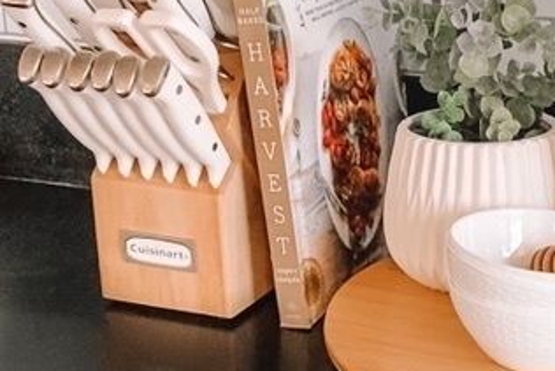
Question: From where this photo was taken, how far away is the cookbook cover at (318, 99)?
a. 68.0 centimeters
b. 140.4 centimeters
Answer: b

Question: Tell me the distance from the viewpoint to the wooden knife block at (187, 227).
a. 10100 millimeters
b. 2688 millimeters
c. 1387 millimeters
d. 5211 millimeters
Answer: c

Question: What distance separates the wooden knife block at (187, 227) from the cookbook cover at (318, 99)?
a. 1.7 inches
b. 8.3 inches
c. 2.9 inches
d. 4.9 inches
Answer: d

